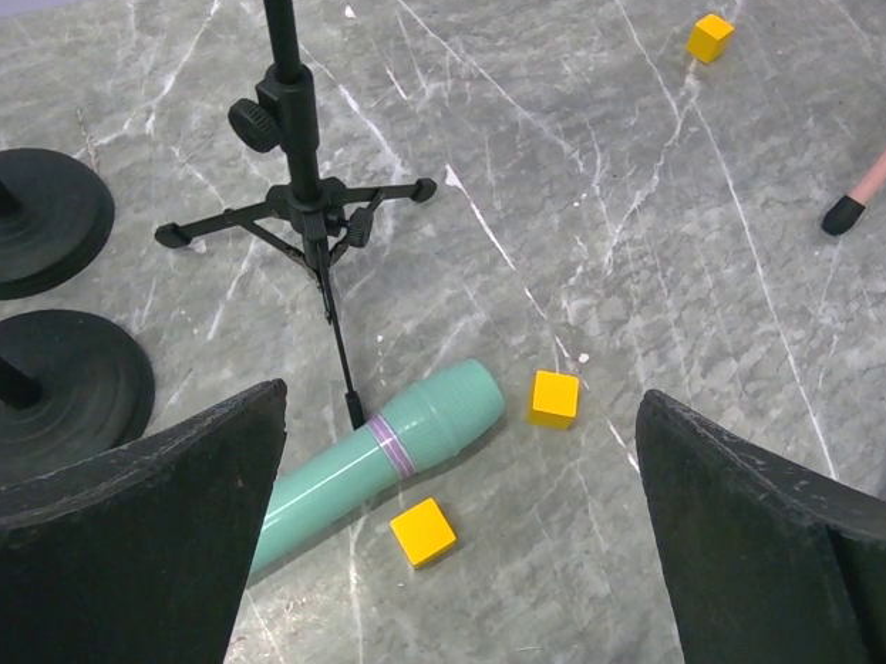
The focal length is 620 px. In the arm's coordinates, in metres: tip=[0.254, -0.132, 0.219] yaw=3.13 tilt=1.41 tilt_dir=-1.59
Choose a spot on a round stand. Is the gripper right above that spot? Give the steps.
Round stand: at (6, 258)
Going straight down, the gripper lands at: (436, 541)
Offset right in the picture ≈ -0.267 m
Offset up in the picture ≈ 0.155 m
Picture right, in the arm's axes = (cos(yaw), sin(yaw)) = (cos(3.13), sin(3.13)) = (-1.000, 0.012)
Picture up, in the arm's axes = (-sin(yaw), cos(yaw)) = (-0.012, -1.000)
Move = offset right × picture right + offset up × picture up = -0.267 × (-1.000, 0.012) + 0.155 × (-0.012, -1.000) = (0.265, -0.158) m
Goal = tip + move = (0.254, -0.132) + (0.265, -0.158) = (0.519, -0.290) m
Distance to move = √(0.265² + (-0.158)²) = 0.309 m
Lined up (within 0.02 m)? 0.309 ≥ 0.02, so no
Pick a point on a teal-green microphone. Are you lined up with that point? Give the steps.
Teal-green microphone: at (443, 414)
Going straight down, the gripper lands at: (436, 541)
Offset right in the picture ≈ 0.000 m
Offset up in the picture ≈ 0.060 m
Picture right, in the arm's axes = (cos(yaw), sin(yaw)) = (cos(3.13), sin(3.13)) = (-1.000, 0.012)
Picture up, in the arm's axes = (-sin(yaw), cos(yaw)) = (-0.012, -1.000)
Move = offset right × picture right + offset up × picture up = 0.000 × (-1.000, 0.012) + 0.060 × (-0.012, -1.000) = (-0.001, -0.060) m
Goal = tip + move = (0.254, -0.132) + (-0.001, -0.060) = (0.253, -0.192) m
Distance to move = √((-0.001)² + (-0.060)²) = 0.060 m
Lined up (within 0.02 m)? 0.060 ≥ 0.02, so no
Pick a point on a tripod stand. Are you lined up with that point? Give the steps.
Tripod stand: at (275, 122)
Going straight down, the gripper lands at: (436, 541)
Offset right in the picture ≈ -0.080 m
Offset up in the picture ≈ 0.142 m
Picture right, in the arm's axes = (cos(yaw), sin(yaw)) = (cos(3.13), sin(3.13)) = (-1.000, 0.012)
Picture up, in the arm's axes = (-sin(yaw), cos(yaw)) = (-0.012, -1.000)
Move = offset right × picture right + offset up × picture up = -0.080 × (-1.000, 0.012) + 0.142 × (-0.012, -1.000) = (0.078, -0.143) m
Goal = tip + move = (0.254, -0.132) + (0.078, -0.143) = (0.332, -0.275) m
Distance to move = √(0.078² + (-0.143)²) = 0.163 m
Lined up (within 0.02 m)? 0.163 ≥ 0.02, so no
